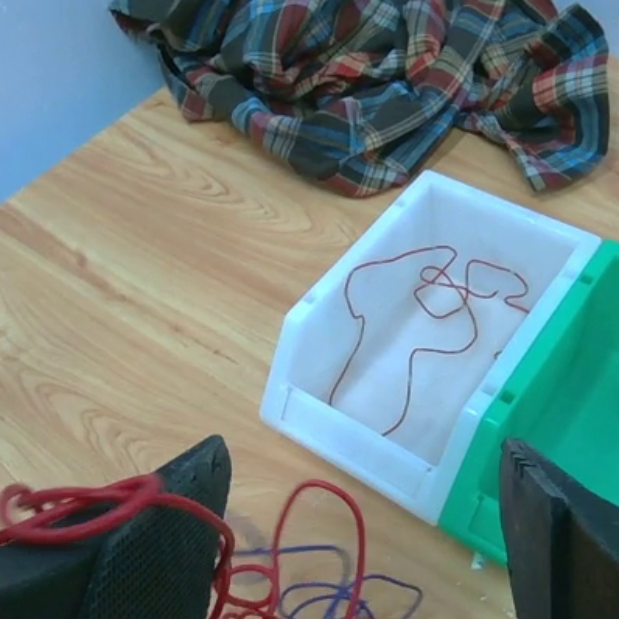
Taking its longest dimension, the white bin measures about 184 mm.
